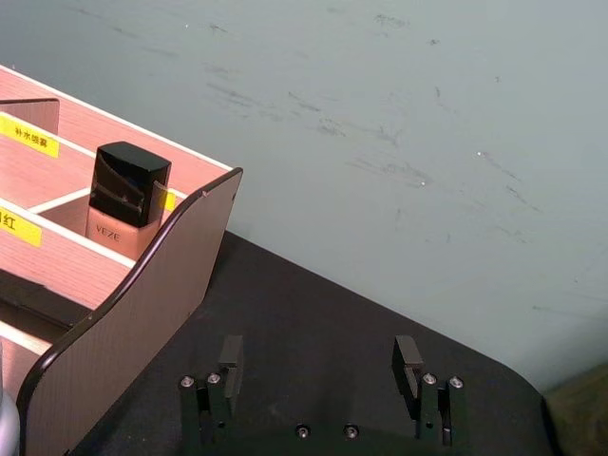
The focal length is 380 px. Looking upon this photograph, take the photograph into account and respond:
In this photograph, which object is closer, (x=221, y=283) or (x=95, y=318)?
(x=95, y=318)

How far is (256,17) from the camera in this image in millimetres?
398

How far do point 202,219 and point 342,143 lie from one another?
22.3cm

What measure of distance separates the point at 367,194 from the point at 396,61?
0.144 m

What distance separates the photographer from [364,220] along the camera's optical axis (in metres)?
0.449

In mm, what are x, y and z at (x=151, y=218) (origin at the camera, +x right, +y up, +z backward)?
(-97, 6, -241)

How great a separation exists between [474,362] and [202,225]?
35.2cm

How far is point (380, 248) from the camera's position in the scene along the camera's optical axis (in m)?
0.457

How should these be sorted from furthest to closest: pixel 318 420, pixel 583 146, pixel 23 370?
pixel 583 146, pixel 318 420, pixel 23 370

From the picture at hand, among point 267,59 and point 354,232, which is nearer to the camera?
point 267,59

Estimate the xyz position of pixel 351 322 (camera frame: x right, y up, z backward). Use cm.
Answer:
(5.5, -10.3, -40.8)

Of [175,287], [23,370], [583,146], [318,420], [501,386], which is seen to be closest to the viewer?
[23,370]

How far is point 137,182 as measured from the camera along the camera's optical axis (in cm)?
22.0

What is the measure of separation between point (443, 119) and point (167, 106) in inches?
12.80

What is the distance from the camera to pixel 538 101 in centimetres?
35.7

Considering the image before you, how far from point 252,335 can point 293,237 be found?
0.560ft

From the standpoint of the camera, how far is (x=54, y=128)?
31.1 centimetres

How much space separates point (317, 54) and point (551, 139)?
251mm

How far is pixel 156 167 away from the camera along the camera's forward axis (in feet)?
0.731

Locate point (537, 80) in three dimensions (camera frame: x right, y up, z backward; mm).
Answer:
(223, 140, -351)

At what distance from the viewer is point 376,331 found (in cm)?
41.2

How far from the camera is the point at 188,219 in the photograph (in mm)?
229

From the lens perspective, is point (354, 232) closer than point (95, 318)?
No
